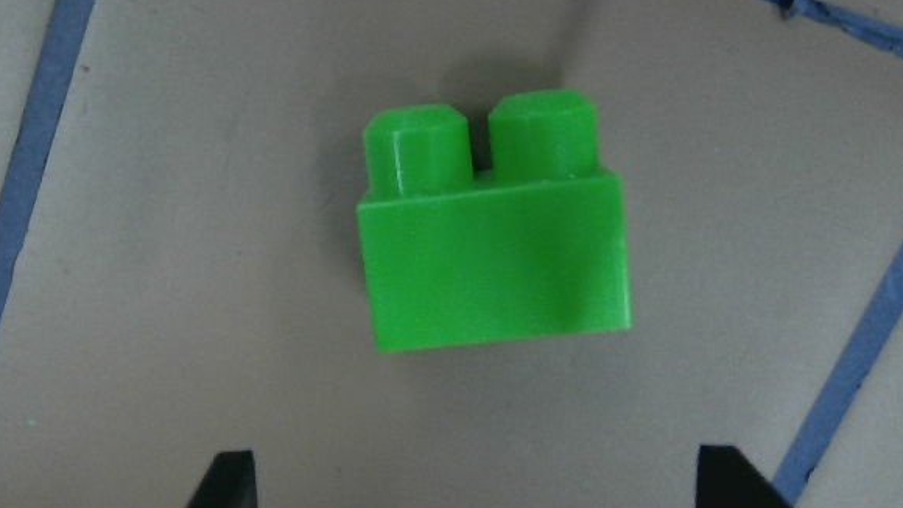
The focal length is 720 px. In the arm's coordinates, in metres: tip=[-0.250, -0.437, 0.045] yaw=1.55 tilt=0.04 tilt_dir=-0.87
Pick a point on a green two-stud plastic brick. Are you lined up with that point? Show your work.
Green two-stud plastic brick: pixel (506, 251)
Spot straight below the gripper: (467, 383)
Offset right in the picture ≈ 0.009 m
Offset up in the picture ≈ 0.046 m
Picture right, in the arm's axes = (cos(yaw), sin(yaw)) = (cos(1.55), sin(1.55)) = (0.021, 1.000)
Picture up, in the arm's axes = (-sin(yaw), cos(yaw)) = (-1.000, 0.021)
Move = offset right × picture right + offset up × picture up = 0.009 × (0.021, 1.000) + 0.046 × (-1.000, 0.021) = (-0.046, 0.010) m
Goal = tip + move = (-0.250, -0.437) + (-0.046, 0.010) = (-0.296, -0.427) m
Length of the move = √((-0.046)² + 0.010²) = 0.047 m
Lined up (within 0.02 m)? 0.047 ≥ 0.02, so no
